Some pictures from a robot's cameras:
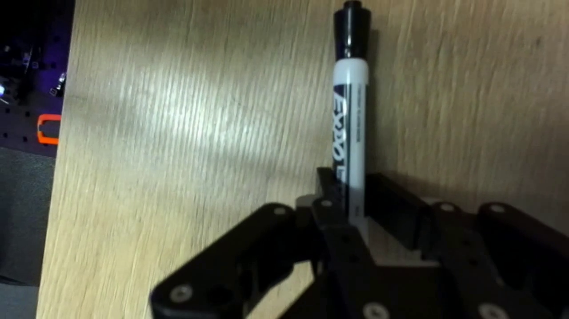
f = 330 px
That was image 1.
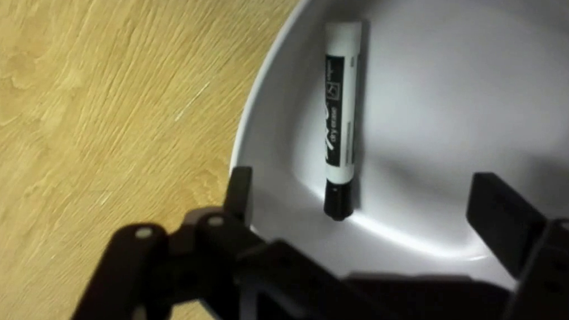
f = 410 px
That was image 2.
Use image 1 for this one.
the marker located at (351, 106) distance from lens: 161 millimeters
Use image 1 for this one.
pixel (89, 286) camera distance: 236 millimeters
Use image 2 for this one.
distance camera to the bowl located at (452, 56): 210 millimeters
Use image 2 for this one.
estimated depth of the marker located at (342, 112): 226 millimeters
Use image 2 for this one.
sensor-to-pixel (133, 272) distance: 93 millimeters
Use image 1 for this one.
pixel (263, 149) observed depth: 201 millimeters
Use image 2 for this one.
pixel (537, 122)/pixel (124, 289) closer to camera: Pixel (124, 289)
